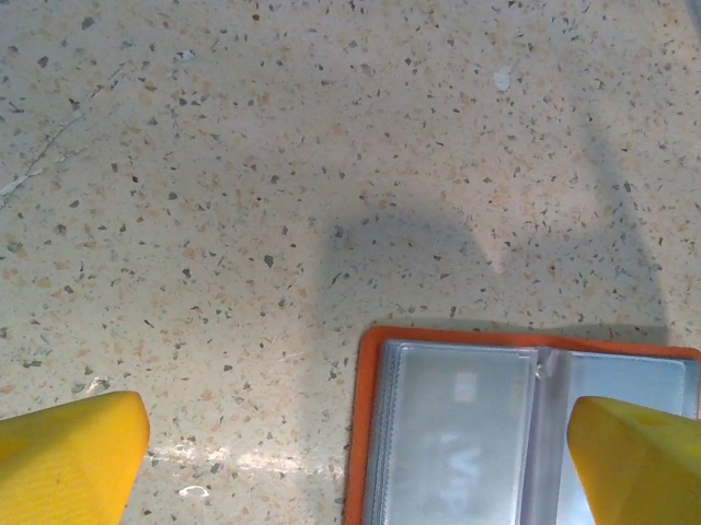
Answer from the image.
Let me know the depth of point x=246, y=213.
Around 15.0 centimeters.
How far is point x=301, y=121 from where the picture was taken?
Estimated at 15.3 centimeters.
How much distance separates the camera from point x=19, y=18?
Depth: 13.4 centimeters.
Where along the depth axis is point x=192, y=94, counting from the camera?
It's 14.5 centimeters away.
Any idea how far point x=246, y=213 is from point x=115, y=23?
~7.6 centimeters
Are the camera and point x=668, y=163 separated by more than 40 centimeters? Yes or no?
no
